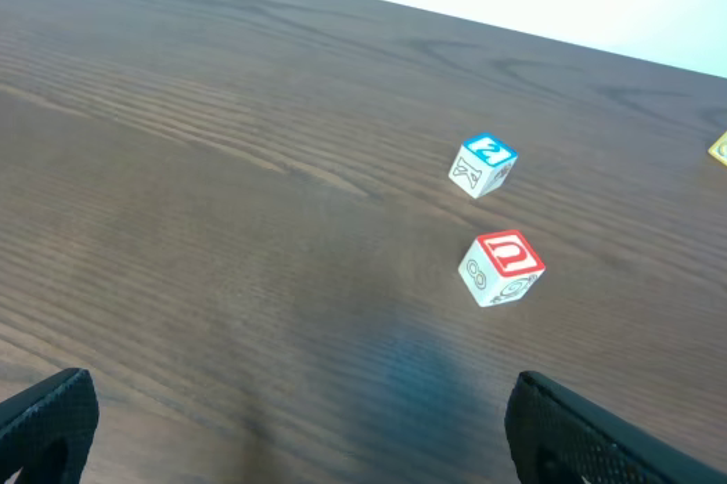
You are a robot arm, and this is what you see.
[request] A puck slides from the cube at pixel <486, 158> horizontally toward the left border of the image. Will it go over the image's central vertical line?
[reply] Yes
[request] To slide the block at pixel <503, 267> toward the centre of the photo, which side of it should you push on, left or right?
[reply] Right
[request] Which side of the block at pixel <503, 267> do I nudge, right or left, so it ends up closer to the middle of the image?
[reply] Right
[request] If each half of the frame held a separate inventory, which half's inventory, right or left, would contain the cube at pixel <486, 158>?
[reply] Right
